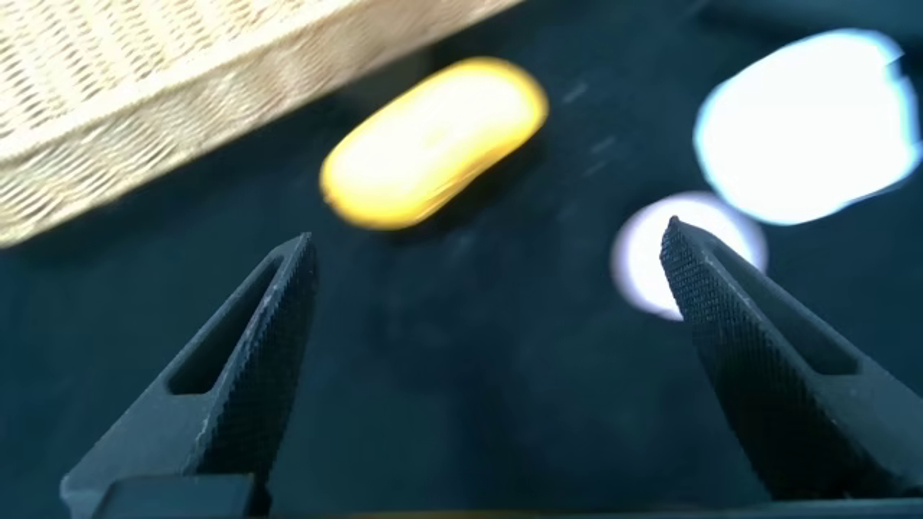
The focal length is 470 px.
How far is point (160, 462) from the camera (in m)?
0.07
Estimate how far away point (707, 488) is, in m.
0.26
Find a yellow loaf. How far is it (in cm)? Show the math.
Pixel: (414, 153)
Edge pixels: (398, 98), (465, 185)
Size in pixels = √((465 − 398)² + (185 − 98)²) = 110 px
Physical size ≈ 5.5 cm
Depth = focal length × physical size / size in pixels = 470 × 5.5 / 110 = 23.5 cm
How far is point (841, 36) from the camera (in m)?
0.29
